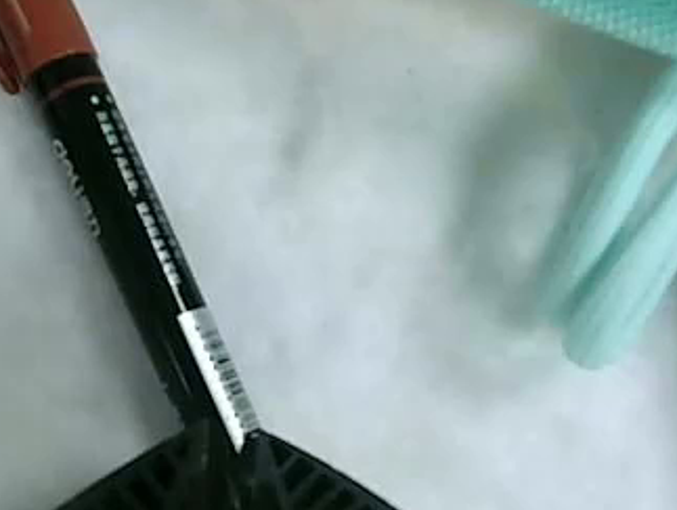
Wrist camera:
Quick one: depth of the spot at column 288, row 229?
0.142 meters
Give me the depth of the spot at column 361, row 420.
0.140 meters
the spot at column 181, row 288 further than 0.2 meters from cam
No
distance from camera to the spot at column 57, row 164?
0.140 meters
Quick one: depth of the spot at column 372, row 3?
0.152 meters
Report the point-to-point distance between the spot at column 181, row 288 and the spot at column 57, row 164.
0.028 meters
